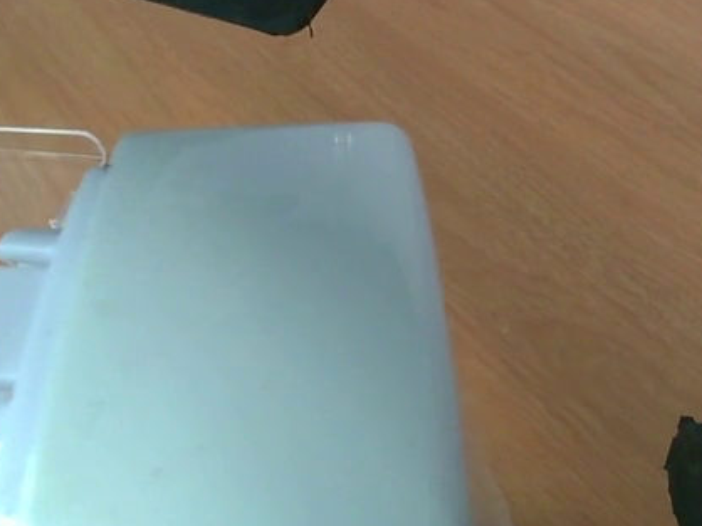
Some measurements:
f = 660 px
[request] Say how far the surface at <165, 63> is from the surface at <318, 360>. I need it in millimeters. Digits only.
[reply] 378
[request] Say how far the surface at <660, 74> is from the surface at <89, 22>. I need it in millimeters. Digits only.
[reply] 348
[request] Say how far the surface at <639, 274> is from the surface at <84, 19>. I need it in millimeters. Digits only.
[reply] 355
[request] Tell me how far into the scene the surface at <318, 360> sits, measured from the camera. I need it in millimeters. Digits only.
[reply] 40
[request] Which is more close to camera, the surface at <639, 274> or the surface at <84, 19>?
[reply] surface at <639, 274>
